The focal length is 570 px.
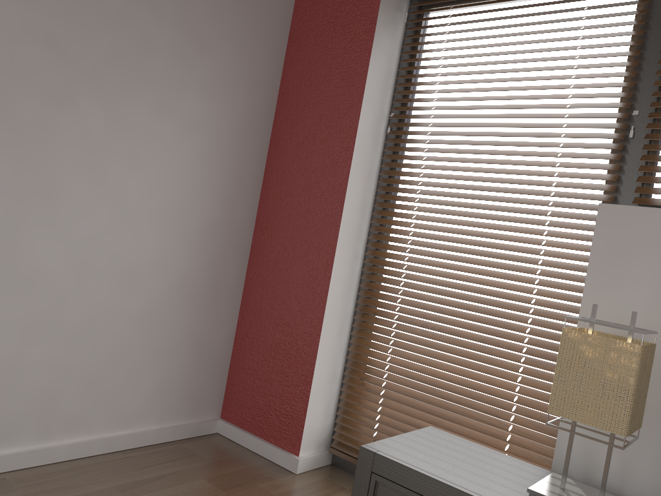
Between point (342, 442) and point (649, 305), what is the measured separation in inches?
54.3

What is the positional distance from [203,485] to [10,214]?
115 cm

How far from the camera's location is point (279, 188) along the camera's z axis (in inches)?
102

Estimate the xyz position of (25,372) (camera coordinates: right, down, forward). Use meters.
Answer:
(-1.04, 0.42, 1.95)

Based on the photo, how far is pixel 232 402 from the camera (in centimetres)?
264

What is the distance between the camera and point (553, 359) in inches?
76.8

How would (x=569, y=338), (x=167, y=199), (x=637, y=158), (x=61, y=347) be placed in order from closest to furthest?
(x=569, y=338) → (x=637, y=158) → (x=61, y=347) → (x=167, y=199)

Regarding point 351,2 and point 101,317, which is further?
point 351,2

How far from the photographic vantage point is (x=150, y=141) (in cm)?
219

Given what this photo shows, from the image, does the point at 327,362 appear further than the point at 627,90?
Yes

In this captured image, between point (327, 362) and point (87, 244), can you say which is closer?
point (87, 244)

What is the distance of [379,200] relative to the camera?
2.51 metres

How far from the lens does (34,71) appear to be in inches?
72.3

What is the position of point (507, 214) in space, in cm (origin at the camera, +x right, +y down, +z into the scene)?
(67, -13, 217)

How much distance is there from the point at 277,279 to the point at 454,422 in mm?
957

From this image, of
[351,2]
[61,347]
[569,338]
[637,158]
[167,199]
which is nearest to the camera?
[569,338]

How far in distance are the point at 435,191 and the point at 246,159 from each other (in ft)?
2.82

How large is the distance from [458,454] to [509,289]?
2.25ft

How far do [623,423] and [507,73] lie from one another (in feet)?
4.70

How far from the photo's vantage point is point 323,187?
2.44m

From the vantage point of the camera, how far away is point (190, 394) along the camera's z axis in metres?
2.51

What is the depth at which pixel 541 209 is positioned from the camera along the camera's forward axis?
205 cm

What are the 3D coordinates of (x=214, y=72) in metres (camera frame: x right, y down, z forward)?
(-0.48, -0.73, 2.38)
